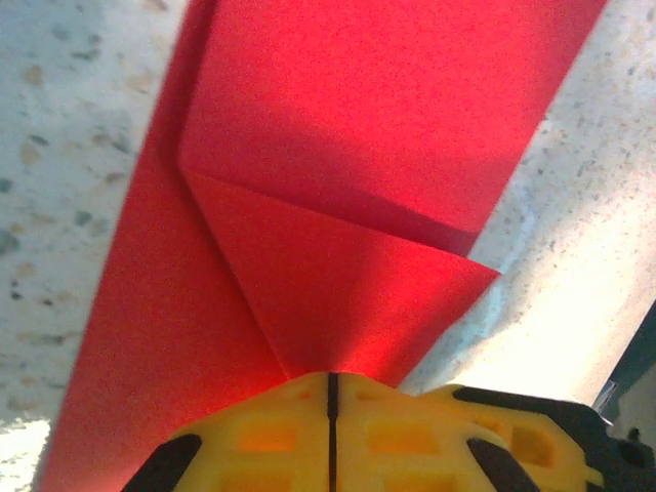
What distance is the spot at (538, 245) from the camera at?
Roughly 16 cm.
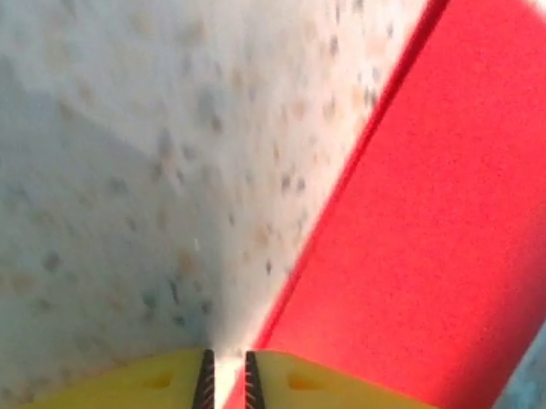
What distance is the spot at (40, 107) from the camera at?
Roughly 6 cm.
